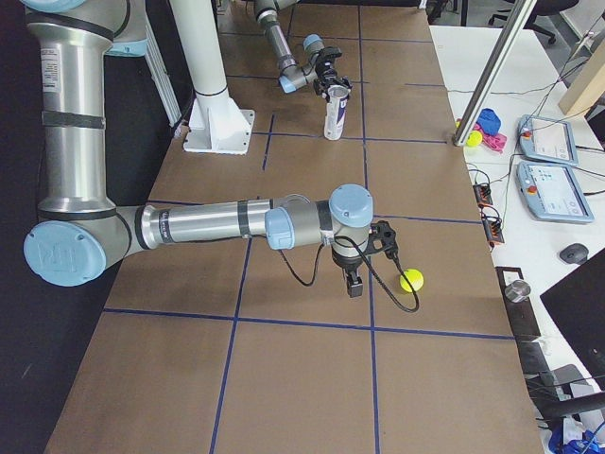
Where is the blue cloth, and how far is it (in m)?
(490, 122), 1.648 m
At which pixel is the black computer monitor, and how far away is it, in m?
(577, 304), 0.882 m
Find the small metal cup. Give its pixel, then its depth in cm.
(519, 290), 108.4 cm
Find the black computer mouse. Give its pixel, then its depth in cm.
(575, 253), 124.4 cm
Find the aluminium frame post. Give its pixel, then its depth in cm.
(520, 16), 101.9 cm
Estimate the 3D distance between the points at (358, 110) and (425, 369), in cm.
110.1
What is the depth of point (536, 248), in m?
1.279
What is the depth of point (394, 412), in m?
0.884
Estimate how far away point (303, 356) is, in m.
0.961
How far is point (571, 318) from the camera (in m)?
0.914
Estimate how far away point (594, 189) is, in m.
1.440
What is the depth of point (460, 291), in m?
1.070
